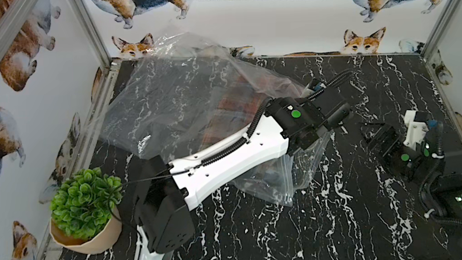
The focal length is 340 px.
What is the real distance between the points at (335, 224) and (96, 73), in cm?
94.5
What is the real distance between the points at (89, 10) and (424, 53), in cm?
119.2
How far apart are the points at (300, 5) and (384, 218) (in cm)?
68.1
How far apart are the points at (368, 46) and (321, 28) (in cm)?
20.4
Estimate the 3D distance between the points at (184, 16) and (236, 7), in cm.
17.9
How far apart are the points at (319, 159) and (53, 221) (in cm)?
67.7
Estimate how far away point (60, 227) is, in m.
0.739
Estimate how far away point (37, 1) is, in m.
0.836
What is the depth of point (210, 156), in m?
0.491
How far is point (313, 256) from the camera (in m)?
0.815
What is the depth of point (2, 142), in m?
0.735
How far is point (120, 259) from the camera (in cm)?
81.3
